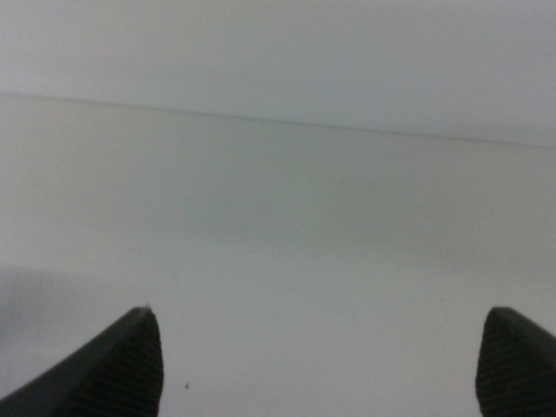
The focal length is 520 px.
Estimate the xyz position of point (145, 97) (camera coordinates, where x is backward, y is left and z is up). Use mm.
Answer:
(-670, 169, 141)

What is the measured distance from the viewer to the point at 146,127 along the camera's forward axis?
677 mm

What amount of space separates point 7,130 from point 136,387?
67.9cm

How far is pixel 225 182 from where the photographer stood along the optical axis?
0.608 metres

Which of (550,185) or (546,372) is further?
(550,185)

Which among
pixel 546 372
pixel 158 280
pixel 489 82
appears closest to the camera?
pixel 546 372

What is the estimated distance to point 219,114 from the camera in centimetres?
67.0

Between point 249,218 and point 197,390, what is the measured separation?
0.194m

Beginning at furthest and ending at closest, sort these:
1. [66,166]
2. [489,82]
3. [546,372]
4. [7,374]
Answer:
[66,166]
[489,82]
[7,374]
[546,372]

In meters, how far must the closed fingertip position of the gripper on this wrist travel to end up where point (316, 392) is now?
0.343

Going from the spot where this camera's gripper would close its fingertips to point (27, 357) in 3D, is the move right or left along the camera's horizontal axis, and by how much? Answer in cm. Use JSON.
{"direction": "left", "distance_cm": 23.1}

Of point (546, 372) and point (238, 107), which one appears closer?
point (546, 372)

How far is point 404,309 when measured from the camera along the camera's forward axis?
487 millimetres

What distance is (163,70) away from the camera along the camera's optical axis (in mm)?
631

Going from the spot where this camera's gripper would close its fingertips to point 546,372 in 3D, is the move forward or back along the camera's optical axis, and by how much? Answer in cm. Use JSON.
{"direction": "back", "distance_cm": 2.9}

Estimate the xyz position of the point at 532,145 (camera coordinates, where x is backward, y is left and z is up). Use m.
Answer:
(-0.627, -0.305, 0.076)

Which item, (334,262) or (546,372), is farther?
(334,262)

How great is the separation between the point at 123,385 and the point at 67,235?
50.7 centimetres

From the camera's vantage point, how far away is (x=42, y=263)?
0.540m

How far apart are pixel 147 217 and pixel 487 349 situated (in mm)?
502

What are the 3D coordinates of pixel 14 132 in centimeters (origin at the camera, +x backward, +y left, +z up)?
(-68.2, 33.9, 9.8)

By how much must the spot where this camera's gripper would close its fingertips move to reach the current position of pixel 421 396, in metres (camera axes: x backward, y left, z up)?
(-0.315, -0.110, -0.123)

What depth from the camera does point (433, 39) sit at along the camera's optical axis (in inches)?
21.38

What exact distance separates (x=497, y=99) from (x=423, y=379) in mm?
327

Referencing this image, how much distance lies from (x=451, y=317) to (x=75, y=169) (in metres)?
0.454

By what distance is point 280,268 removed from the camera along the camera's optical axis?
1.716 ft

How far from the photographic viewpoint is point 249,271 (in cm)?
52.2
